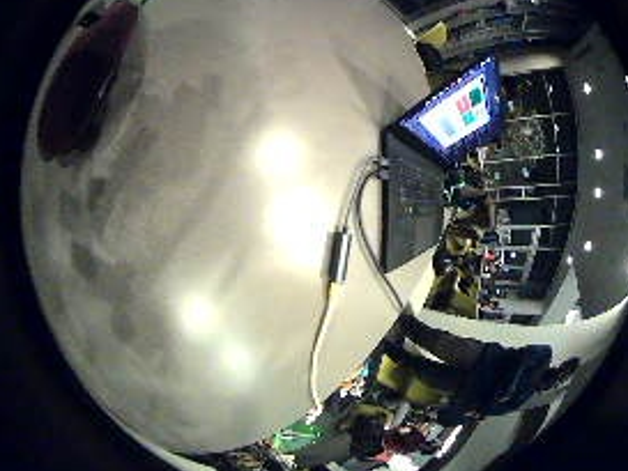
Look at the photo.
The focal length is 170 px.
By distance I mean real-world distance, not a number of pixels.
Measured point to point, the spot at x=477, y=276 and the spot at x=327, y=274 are three hundred thirty-six centimetres apart.
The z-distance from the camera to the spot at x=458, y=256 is two hundred thirty-eight centimetres.
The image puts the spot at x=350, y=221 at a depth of twenty-three centimetres.
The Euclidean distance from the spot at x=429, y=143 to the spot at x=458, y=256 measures three hundred nine centimetres.
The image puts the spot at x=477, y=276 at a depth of two hundred fourteen centimetres.
